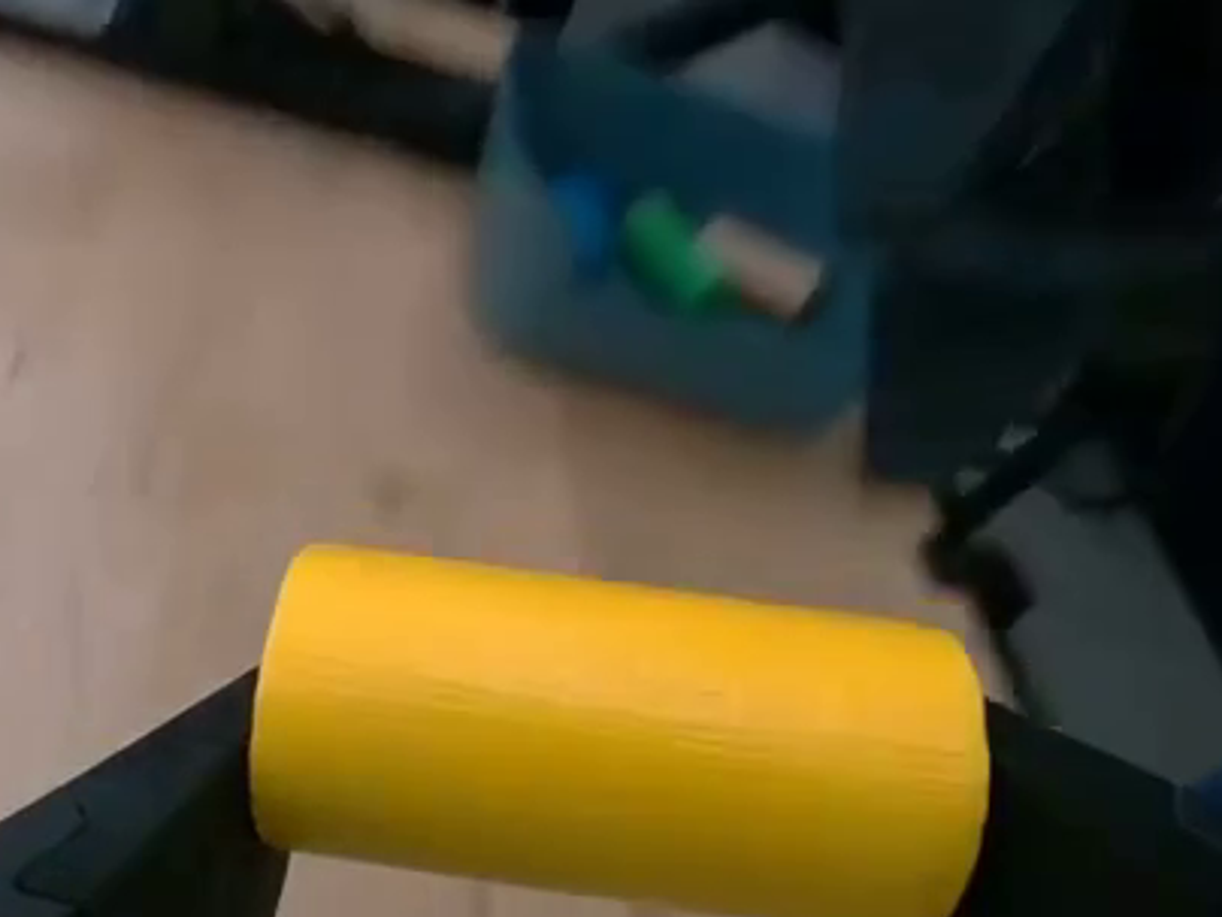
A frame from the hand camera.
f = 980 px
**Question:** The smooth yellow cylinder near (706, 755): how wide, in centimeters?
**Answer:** About 2.6 cm across.

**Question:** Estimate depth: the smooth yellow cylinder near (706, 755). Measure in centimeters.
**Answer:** About 7.7 cm.

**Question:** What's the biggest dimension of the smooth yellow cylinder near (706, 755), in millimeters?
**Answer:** I'd guess 61 mm.

